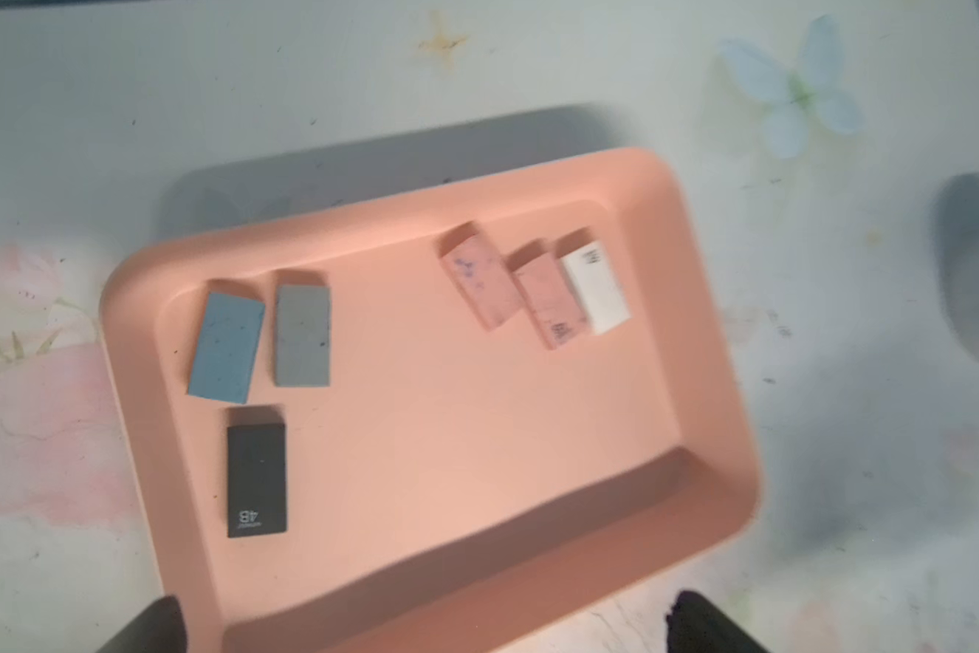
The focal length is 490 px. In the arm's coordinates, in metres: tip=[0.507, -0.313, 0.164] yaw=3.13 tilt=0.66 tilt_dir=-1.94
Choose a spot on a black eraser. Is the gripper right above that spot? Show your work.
Black eraser: pixel (252, 443)
Going straight down, the gripper lands at: (345, 479)
Gap right in the picture ≈ -0.042 m
Gap up in the picture ≈ 0.018 m
Picture right, in the arm's axes = (cos(yaw), sin(yaw)) = (cos(3.13), sin(3.13)) = (-1.000, 0.012)
Picture up, in the arm's axes = (-sin(yaw), cos(yaw)) = (-0.012, -1.000)
Move = gap right * picture right + gap up * picture up = -0.042 * (-1.000, 0.012) + 0.018 * (-0.012, -1.000) = (0.042, -0.019) m
Goal = tip + move = (0.507, -0.313) + (0.042, -0.019) = (0.549, -0.332) m
Distance to move = sqrt(0.042^2 + (-0.019)^2) = 0.046 m
Lined up (within 0.02 m)? 0.046 >= 0.02, so no
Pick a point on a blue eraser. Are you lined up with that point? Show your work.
Blue eraser: pixel (232, 320)
Going straight down, the gripper lands at: (345, 479)
Gap right in the picture ≈ -0.054 m
Gap up in the picture ≈ 0.068 m
Picture right, in the arm's axes = (cos(yaw), sin(yaw)) = (cos(3.13), sin(3.13)) = (-1.000, 0.012)
Picture up, in the arm's axes = (-sin(yaw), cos(yaw)) = (-0.012, -1.000)
Move = gap right * picture right + gap up * picture up = -0.054 * (-1.000, 0.012) + 0.068 * (-0.012, -1.000) = (0.053, -0.069) m
Goal = tip + move = (0.507, -0.313) + (0.053, -0.069) = (0.560, -0.382) m
Distance to move = sqrt(0.053^2 + (-0.069)^2) = 0.087 m
Lined up (within 0.02 m)? 0.087 >= 0.02, so no
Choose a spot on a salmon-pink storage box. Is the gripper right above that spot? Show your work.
Salmon-pink storage box: pixel (509, 474)
Going straight down, the gripper lands at: (345, 479)
Gap right in the picture ≈ 0.084 m
Gap up in the picture ≈ -0.001 m
Picture right, in the arm's axes = (cos(yaw), sin(yaw)) = (cos(3.13), sin(3.13)) = (-1.000, 0.012)
Picture up, in the arm's axes = (-sin(yaw), cos(yaw)) = (-0.012, -1.000)
Move = gap right * picture right + gap up * picture up = 0.084 * (-1.000, 0.012) + (-0.001) * (-0.012, -1.000) = (-0.084, 0.002) m
Goal = tip + move = (0.507, -0.313) + (-0.084, 0.002) = (0.423, -0.311) m
Distance to move = sqrt((-0.084)^2 + 0.002^2) = 0.084 m
Lined up (within 0.02 m)? 0.084 >= 0.02, so no
